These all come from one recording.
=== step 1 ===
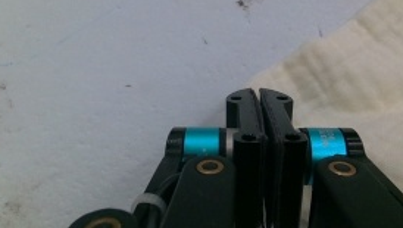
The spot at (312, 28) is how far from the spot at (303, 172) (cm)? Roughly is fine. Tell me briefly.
Around 9 centimetres, point to point.
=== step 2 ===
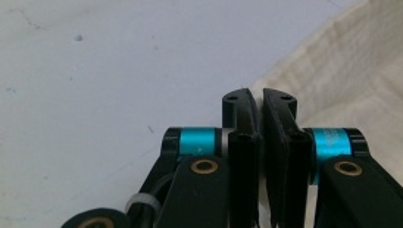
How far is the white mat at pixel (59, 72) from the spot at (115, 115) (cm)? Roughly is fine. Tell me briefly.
About 6 centimetres apart.
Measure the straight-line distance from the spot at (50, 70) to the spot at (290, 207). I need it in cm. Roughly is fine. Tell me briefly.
It comes to 20 centimetres.
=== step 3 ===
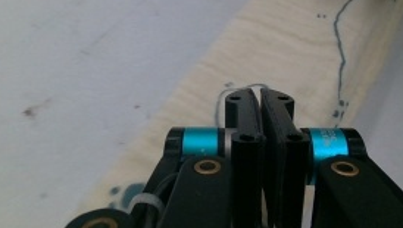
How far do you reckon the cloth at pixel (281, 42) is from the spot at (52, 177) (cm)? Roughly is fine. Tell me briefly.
Roughly 12 centimetres in a straight line.
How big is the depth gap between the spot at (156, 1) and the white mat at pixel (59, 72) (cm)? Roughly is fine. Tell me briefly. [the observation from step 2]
Roughly 5 centimetres farther from the camera.
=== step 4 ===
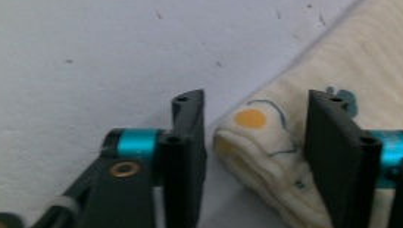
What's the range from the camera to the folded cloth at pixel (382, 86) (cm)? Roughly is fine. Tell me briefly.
Depth: 11 centimetres.
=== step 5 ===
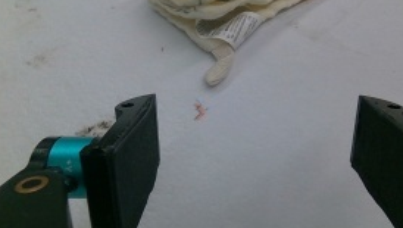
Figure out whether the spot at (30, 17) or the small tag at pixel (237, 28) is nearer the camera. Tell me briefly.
Closer: the small tag at pixel (237, 28)
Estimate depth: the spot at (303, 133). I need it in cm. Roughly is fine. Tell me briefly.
Maybe 16 centimetres.
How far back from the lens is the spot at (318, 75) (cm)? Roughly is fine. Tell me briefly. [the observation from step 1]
Estimated at 12 centimetres.
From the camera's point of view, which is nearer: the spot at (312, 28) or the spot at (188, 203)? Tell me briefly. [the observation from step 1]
Should be the spot at (188, 203).
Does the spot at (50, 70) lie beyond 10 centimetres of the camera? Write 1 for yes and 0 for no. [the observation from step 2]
1
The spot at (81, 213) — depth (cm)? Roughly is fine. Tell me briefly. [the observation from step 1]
Its depth is about 12 centimetres.
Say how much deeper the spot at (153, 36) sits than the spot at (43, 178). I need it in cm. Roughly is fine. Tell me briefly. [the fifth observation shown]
Looks like 14 centimetres.
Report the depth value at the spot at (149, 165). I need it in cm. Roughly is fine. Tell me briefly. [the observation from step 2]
Its depth is about 18 centimetres.
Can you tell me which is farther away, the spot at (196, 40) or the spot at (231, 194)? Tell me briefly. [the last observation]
The spot at (196, 40) sits farther back.
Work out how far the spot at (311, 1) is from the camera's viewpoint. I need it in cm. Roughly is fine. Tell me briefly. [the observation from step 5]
The spot at (311, 1) sits about 22 centimetres away.
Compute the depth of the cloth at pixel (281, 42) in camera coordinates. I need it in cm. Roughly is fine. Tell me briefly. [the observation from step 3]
About 13 centimetres from the camera.
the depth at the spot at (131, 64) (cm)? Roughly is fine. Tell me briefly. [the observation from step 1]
14 centimetres or so.
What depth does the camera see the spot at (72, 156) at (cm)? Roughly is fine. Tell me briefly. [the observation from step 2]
The depth is 18 centimetres.
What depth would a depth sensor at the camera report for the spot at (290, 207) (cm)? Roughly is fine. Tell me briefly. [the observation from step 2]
The depth is 8 centimetres.
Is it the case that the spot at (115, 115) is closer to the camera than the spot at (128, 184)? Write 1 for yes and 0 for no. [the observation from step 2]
0
